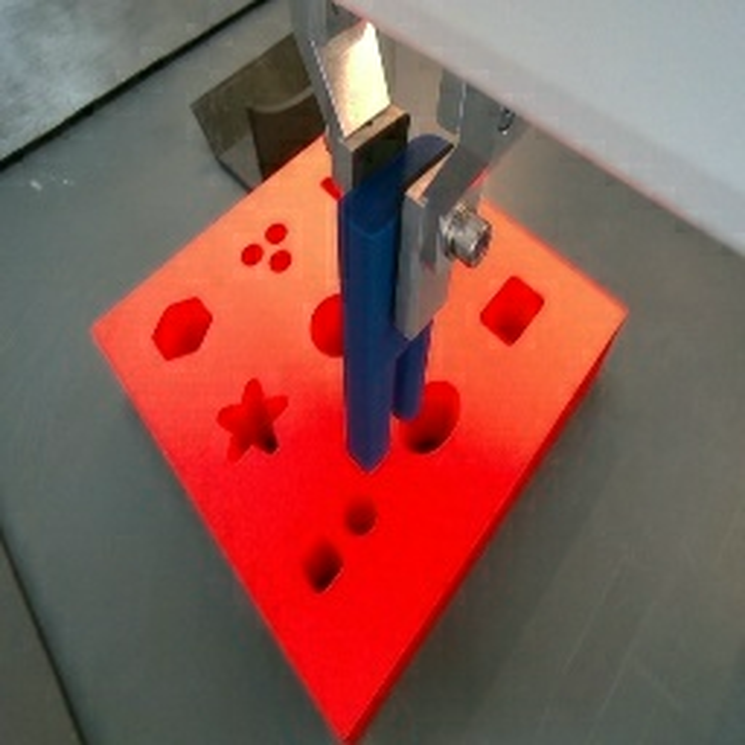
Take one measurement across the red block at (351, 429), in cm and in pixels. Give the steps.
Actual size ≈ 23.8 cm
Edges: (137, 288), (497, 526)
Apparent size = sqrt((497 - 137)^2 + (526 - 288)^2) = 432 px
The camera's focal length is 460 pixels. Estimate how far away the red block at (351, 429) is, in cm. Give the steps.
Distance from the camera = focal length * actual size / apparent size = 460 * 23.8 / 432 = 25.3 cm
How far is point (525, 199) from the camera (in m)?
0.380
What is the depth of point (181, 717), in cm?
23.0
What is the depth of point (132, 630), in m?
0.249
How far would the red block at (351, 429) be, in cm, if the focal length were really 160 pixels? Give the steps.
Distance from the camera = focal length * actual size / apparent size = 160 * 23.8 / 432 = 8.8 cm
